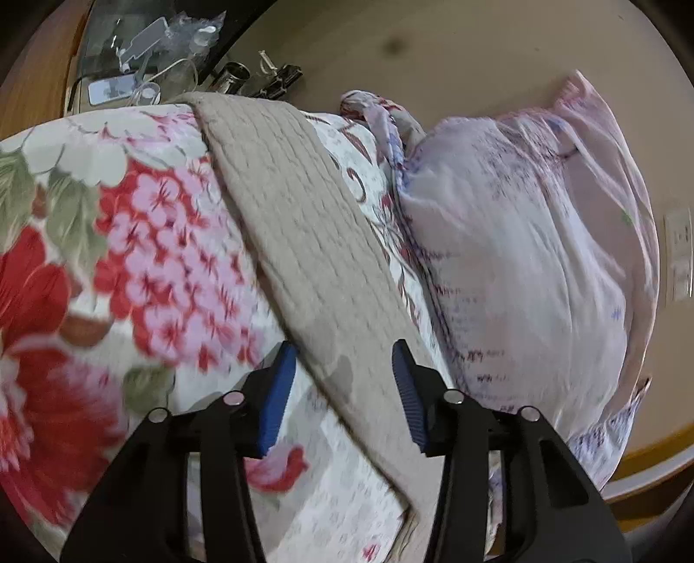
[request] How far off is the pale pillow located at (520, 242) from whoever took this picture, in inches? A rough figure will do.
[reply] Looks like 8 in.
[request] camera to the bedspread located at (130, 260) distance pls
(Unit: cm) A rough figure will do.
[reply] The camera is 7 cm from the bedspread located at (130, 260).
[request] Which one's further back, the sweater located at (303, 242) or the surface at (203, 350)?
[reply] The more distant is the sweater located at (303, 242).
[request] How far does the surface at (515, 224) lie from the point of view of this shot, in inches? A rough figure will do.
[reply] Its depth is about 8 in.
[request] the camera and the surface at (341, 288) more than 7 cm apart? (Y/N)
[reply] Y
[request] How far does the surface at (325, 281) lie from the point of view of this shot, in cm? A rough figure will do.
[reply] Close to 14 cm.
